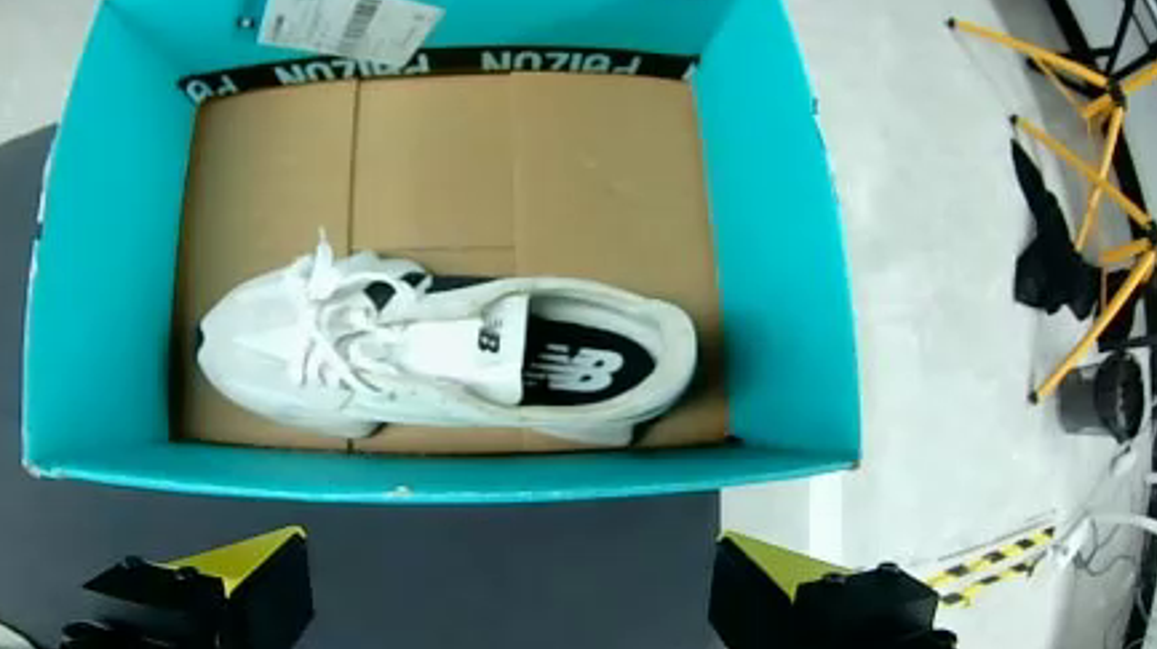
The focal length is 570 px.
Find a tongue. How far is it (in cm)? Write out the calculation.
Pixel: (476, 351)
Edges: (403, 341), (523, 350)
Size in the image = √((523 − 403)² + (350 − 341)²) = 120 px
Actual size ≈ 5.9 cm
Depth = focal length × actual size / size in the image = 570 × 5.9 / 120 = 28.0 cm
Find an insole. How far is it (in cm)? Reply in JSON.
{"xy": [573, 364], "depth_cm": 32.1}
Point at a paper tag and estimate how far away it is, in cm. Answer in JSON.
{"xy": [324, 17], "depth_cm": 30.5}
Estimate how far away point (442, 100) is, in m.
0.386
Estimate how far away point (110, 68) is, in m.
0.256
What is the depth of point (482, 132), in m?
0.385
